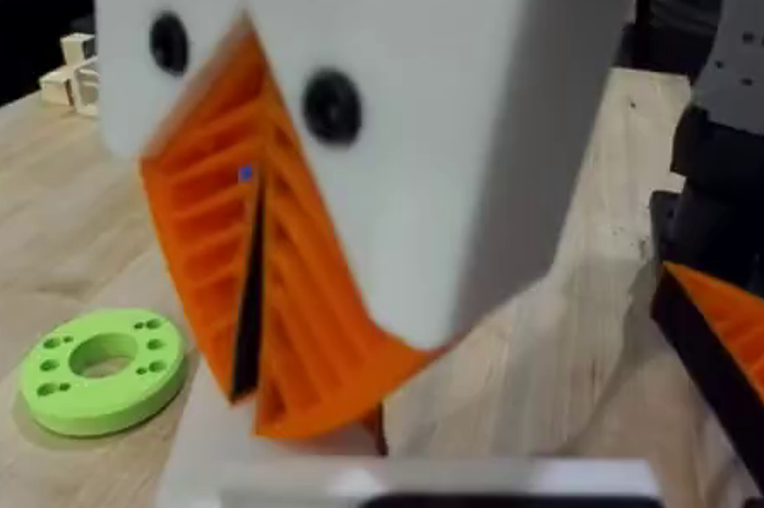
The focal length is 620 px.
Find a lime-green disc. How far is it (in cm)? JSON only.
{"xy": [103, 368], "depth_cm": 37.5}
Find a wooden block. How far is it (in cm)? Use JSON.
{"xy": [79, 48], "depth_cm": 72.9}
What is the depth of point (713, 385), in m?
0.17
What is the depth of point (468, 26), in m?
0.08
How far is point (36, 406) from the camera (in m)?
0.33
